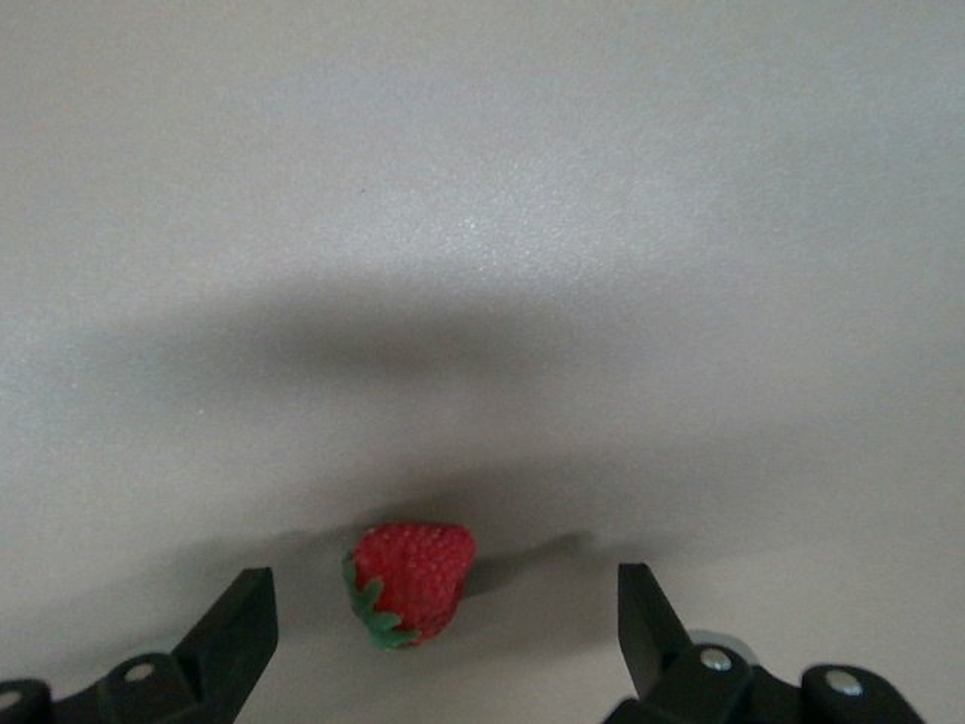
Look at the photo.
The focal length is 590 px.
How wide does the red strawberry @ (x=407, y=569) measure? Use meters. That'd be about 0.030 m.
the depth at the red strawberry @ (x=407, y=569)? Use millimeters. Close to 153 mm.
